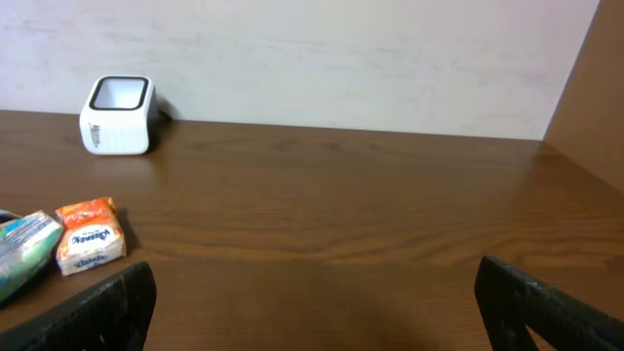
How far should you strafe to line up with the teal packet seen at 31,233? Roughly is fine.
=> 230 mm to the left
How far do I shift left or right to line up with the snack bag seen at 92,245? Roughly is fine.
=> 194 mm to the left
what's the forward distance to the snack bag seen at 92,245 from the fingertips along the tool axis
Roughly is fine.
=> about 155 mm
how far till the fingertips are even with the teal packet seen at 31,233
Roughly is fine.
=> about 142 mm
